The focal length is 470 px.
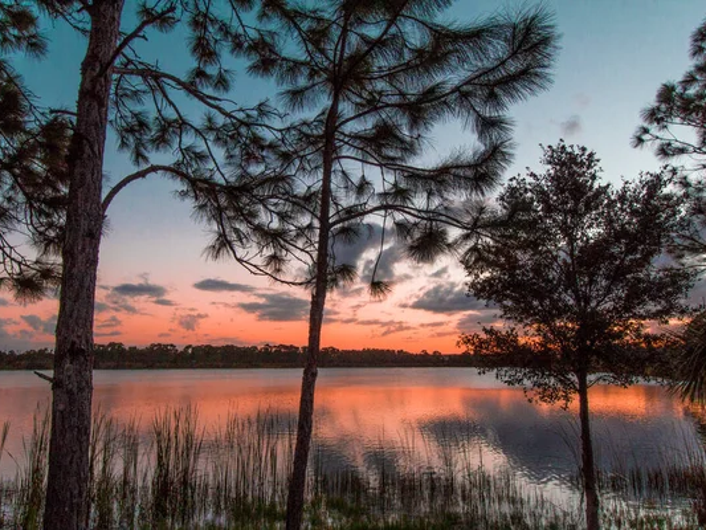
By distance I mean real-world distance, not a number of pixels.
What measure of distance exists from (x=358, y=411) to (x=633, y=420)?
14579 millimetres

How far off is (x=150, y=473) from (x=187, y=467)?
3.59 metres

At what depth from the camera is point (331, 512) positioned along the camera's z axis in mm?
8490

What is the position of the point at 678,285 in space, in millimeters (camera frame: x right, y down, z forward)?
(4693, 295, 6816)

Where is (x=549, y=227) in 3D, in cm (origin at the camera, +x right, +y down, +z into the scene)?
(299, -58, 719)

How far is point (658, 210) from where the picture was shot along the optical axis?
265 inches

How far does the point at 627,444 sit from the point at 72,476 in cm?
1872

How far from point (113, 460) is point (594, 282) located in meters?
12.4

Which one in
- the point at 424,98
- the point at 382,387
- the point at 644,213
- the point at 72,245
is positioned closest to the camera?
the point at 72,245

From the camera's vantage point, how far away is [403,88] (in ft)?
16.9

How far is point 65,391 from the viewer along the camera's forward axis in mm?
3353

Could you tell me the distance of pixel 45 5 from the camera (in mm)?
4199

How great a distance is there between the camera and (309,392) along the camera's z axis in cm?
499

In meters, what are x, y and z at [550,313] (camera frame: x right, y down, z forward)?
(2.95, 0.72, 7.06)

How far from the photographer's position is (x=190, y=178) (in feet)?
14.6

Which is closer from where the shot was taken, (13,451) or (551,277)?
(551,277)

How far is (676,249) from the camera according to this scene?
29.3 feet

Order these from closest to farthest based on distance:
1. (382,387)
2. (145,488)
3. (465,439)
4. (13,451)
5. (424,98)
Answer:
1. (424,98)
2. (145,488)
3. (13,451)
4. (465,439)
5. (382,387)

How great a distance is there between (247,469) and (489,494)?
4.81 metres

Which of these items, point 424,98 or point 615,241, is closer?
point 424,98

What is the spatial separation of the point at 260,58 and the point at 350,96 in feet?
3.69

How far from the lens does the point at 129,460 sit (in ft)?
28.5

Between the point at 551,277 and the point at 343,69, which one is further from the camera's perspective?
the point at 551,277
